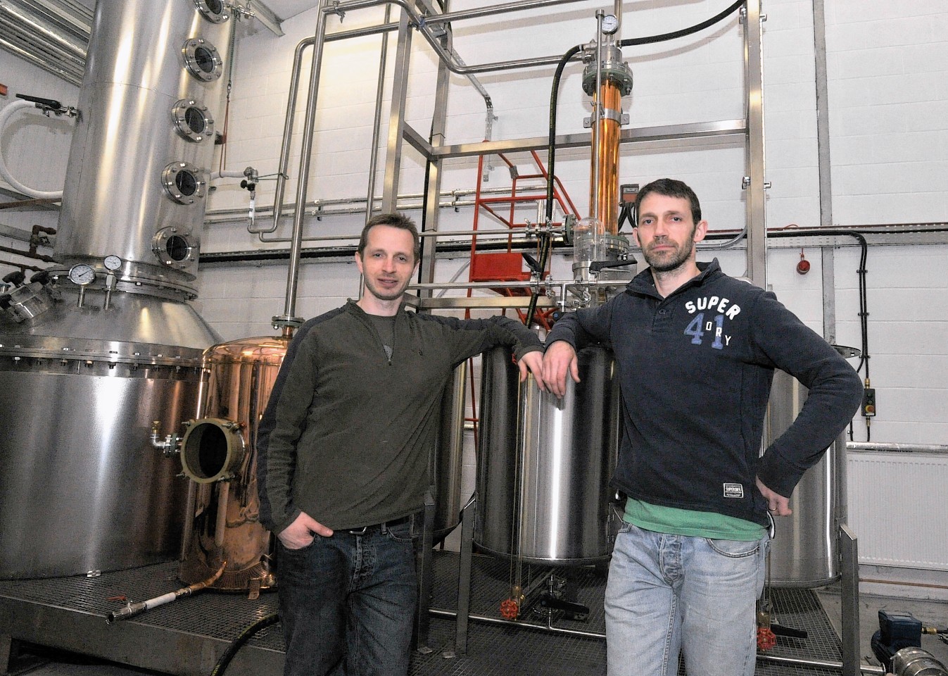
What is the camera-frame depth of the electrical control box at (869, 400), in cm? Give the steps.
Edges: (868, 386), (868, 418)
Physical size across the line of sight ≈ 16.1 cm
Size in pixels = 418 - 386 = 32 px
Focal length ≈ 600 px
Depth = focal length * physical size / size in pixels = 600 * 16.1 / 32 = 301.9 cm
